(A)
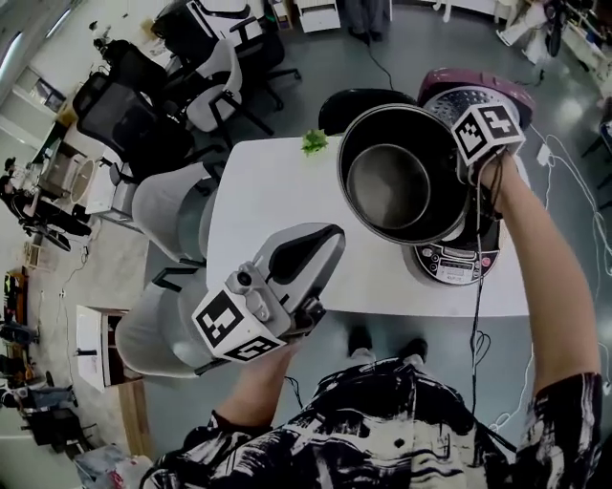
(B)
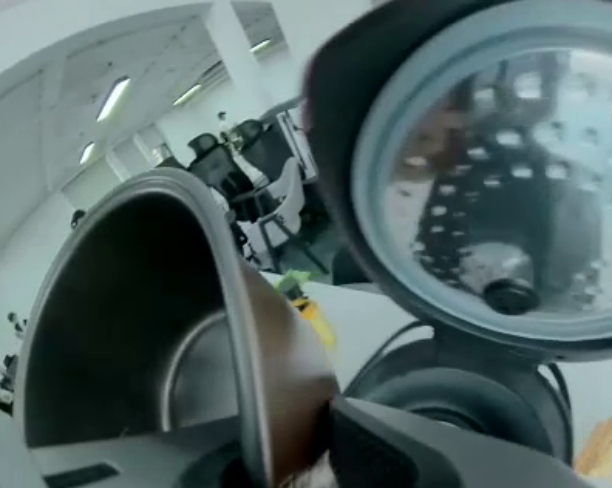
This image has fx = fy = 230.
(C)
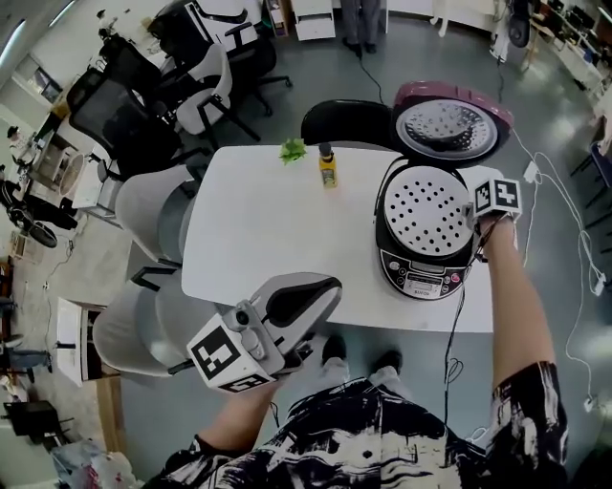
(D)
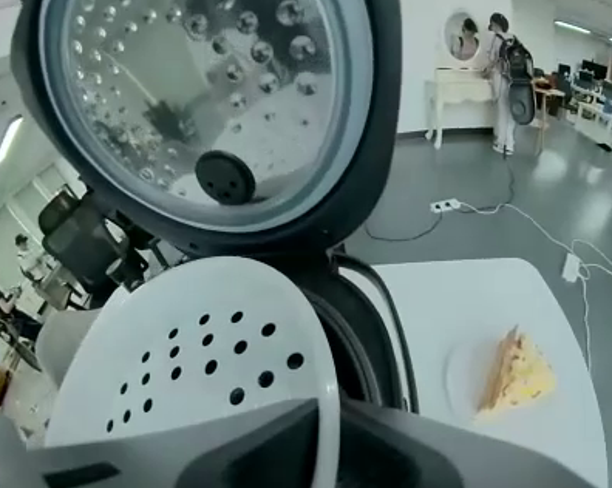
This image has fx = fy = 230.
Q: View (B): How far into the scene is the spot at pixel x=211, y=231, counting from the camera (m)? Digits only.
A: 0.10
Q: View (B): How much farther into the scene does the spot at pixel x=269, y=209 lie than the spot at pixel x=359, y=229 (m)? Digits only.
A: 1.63
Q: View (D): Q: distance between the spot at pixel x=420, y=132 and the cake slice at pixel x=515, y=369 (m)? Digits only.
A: 3.27
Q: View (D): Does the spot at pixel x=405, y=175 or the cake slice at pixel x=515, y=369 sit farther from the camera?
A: spot at pixel x=405, y=175
